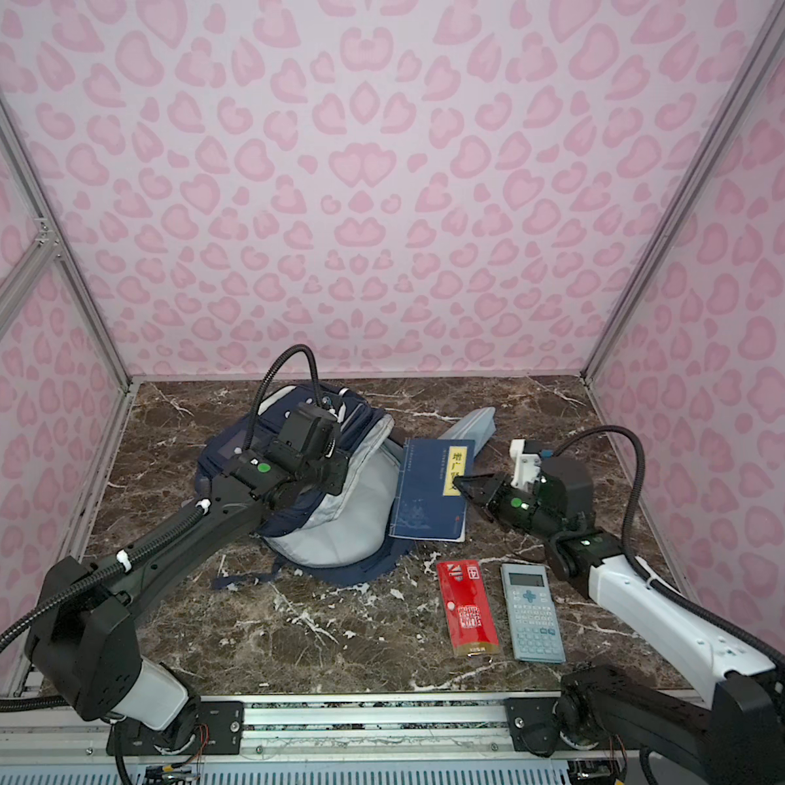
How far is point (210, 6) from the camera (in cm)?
72.3
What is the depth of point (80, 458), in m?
1.096
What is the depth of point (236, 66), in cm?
77.7
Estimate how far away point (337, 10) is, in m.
0.730
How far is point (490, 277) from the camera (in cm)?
106.3
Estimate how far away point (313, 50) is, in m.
0.765
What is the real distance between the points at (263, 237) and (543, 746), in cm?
99.9
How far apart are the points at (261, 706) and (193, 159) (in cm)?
93.7
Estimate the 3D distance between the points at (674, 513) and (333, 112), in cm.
100.3
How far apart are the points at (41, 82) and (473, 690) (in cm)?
119.4
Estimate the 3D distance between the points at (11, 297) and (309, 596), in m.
0.717
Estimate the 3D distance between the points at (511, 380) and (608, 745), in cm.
77.2
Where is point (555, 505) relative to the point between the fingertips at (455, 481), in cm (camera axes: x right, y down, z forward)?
9.0, 1.1, -17.6
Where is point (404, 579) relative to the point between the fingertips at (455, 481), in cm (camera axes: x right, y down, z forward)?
-7.8, 18.9, 6.4
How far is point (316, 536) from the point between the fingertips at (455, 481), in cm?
28.4
